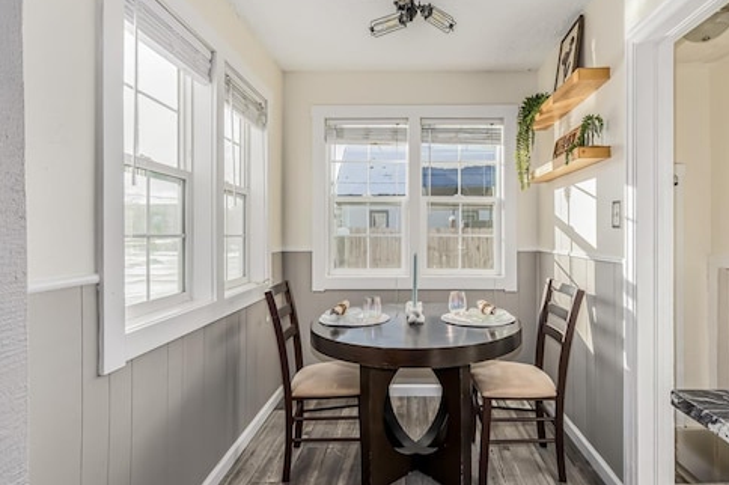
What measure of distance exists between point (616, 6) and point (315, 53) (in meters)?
1.97

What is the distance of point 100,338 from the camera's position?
1534mm

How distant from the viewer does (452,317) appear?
255 centimetres

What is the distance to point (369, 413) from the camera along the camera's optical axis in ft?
7.38

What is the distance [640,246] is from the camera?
1.94 metres

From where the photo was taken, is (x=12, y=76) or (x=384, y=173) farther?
(x=384, y=173)

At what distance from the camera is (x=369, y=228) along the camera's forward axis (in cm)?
372

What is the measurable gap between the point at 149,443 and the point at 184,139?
1.35 meters

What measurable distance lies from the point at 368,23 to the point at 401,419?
102 inches

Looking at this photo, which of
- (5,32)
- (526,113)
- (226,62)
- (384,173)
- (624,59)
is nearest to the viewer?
(5,32)

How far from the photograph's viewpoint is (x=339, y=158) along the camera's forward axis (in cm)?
372

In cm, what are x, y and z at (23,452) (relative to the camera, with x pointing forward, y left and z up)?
(90, 60, -37)

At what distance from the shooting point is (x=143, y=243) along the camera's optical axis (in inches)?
78.4

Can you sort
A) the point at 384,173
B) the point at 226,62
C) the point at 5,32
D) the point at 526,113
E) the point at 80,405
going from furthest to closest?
the point at 384,173 → the point at 526,113 → the point at 226,62 → the point at 80,405 → the point at 5,32

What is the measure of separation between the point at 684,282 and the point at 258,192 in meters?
2.98

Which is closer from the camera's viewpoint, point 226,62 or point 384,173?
point 226,62

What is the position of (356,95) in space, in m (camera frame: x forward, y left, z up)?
(3.61, 0.05, 1.17)

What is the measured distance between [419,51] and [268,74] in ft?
3.57

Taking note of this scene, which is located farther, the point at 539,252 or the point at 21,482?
the point at 539,252

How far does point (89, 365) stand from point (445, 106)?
2881 mm

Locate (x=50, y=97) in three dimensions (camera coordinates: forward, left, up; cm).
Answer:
(134, 85, 40)

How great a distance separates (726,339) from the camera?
9.37 ft

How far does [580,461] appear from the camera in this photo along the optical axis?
252 cm
